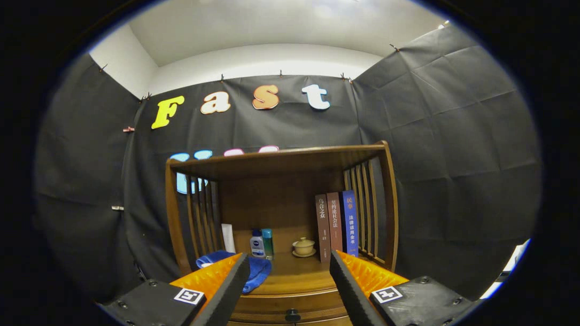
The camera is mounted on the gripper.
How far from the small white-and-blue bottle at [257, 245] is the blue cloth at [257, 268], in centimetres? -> About 20.4 centimetres.
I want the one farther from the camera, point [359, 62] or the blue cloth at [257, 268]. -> Point [359, 62].
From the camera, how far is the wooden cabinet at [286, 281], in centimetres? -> About 37.3 centimetres.
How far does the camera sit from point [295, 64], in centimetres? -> About 164.8 centimetres.
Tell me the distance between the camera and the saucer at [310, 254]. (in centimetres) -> About 55.0 centimetres.
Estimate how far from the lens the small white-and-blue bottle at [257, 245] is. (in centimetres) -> About 58.7 centimetres.
